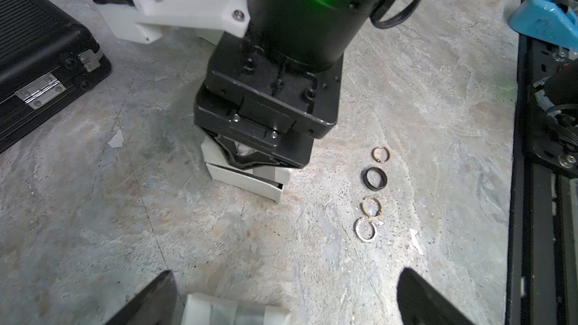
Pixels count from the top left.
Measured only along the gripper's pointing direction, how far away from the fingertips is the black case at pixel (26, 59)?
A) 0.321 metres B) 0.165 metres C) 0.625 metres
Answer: B
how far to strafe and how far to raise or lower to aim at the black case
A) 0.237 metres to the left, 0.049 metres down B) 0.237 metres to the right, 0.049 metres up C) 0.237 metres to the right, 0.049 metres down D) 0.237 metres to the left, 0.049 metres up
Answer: D
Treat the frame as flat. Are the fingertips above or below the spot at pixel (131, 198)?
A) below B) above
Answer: A
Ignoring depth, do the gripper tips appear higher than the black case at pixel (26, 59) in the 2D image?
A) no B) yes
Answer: A
